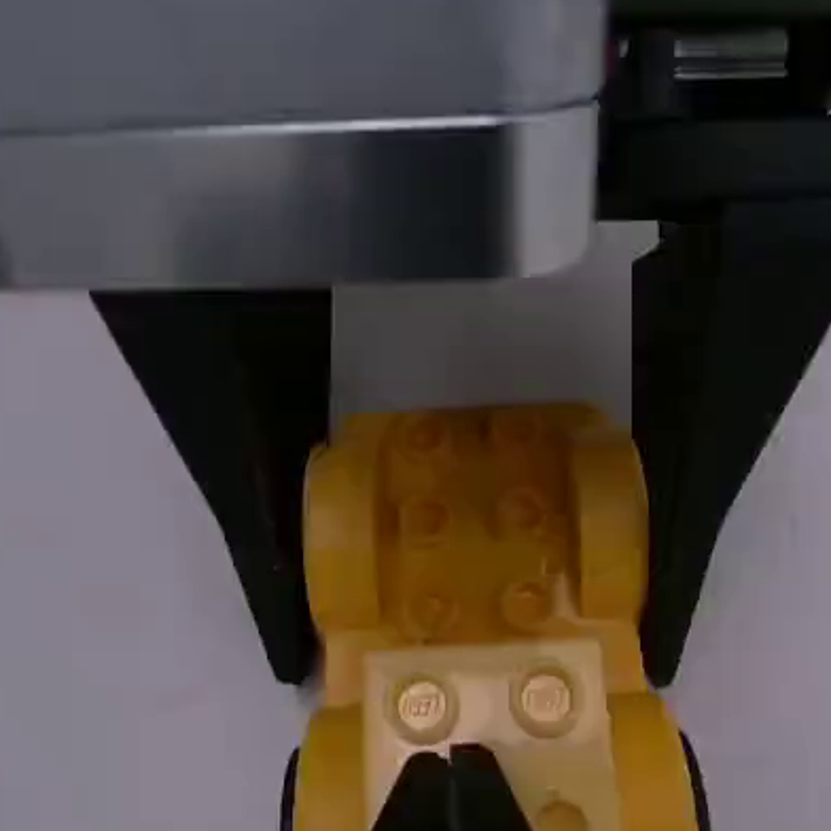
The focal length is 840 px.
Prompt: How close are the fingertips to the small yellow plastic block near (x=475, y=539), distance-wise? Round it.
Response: 0.05 meters

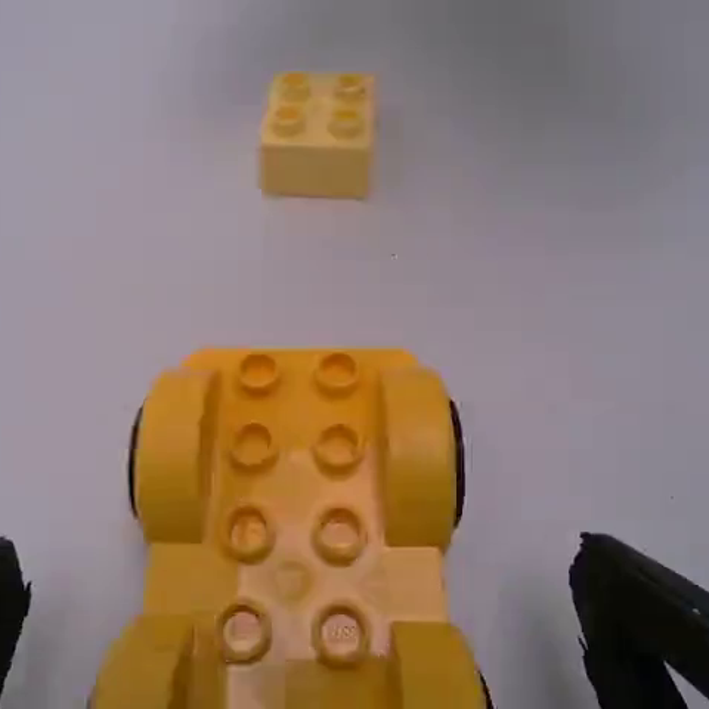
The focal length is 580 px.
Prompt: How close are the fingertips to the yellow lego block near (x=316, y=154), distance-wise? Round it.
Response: 0.12 meters

